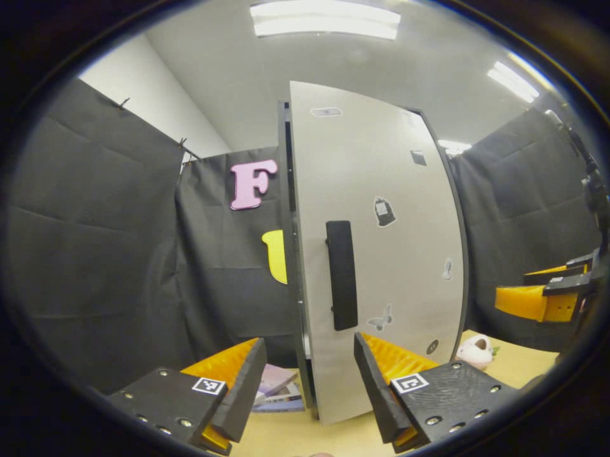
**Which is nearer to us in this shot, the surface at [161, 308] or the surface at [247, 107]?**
the surface at [161, 308]

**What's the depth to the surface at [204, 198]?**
41.7 inches

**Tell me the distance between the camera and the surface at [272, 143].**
115.2 inches

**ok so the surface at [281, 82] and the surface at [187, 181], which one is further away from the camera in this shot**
the surface at [281, 82]

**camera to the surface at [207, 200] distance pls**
41.7 inches

